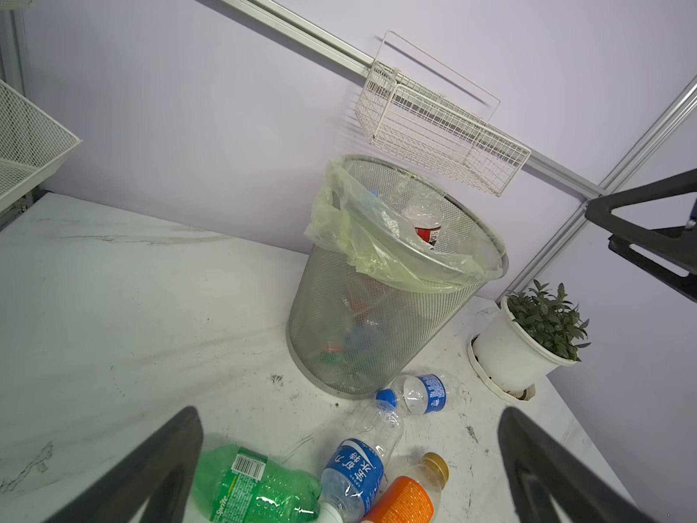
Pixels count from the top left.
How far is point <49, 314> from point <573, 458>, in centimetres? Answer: ~54 centimetres
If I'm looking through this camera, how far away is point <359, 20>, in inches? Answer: Roughly 18 inches.
